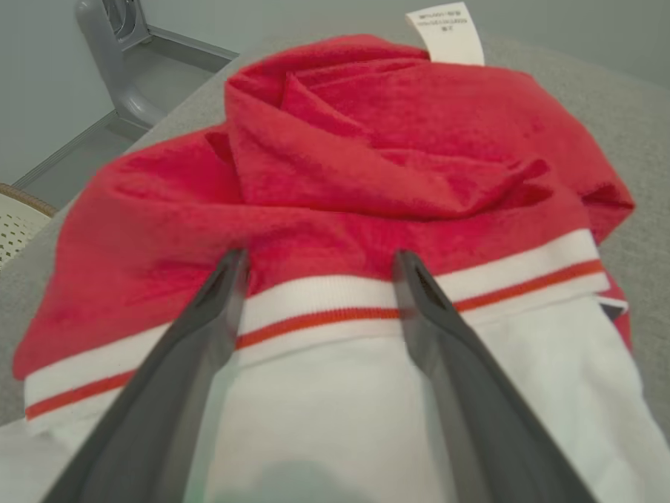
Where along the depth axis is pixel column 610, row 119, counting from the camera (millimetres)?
Approximately 201 mm
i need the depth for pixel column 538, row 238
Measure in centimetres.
Approximately 9.9 cm
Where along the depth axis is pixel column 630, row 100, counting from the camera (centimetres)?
Approximately 21.9 cm
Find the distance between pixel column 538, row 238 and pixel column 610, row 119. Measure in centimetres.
Approximately 15.7 cm
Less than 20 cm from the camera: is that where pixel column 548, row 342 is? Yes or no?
Yes
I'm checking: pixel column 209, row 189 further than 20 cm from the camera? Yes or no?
No
